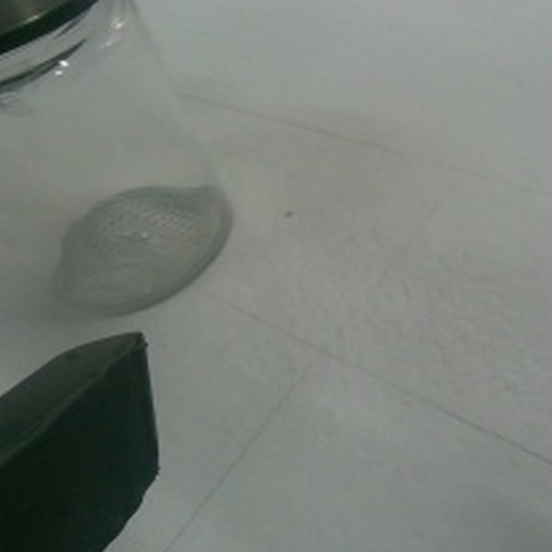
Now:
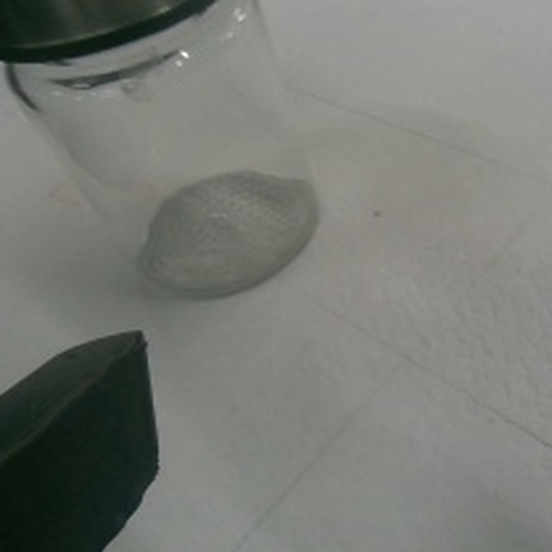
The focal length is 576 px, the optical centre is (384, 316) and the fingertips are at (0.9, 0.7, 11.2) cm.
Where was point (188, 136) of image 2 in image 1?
[80, 149]
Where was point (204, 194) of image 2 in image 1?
[114, 210]
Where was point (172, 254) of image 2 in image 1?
[85, 273]
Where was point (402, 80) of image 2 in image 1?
[308, 82]
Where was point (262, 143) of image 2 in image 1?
[165, 153]
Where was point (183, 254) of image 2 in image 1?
[96, 272]
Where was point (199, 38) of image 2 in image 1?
[77, 46]
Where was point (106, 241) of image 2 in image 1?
[14, 267]
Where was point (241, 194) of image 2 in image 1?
[151, 207]
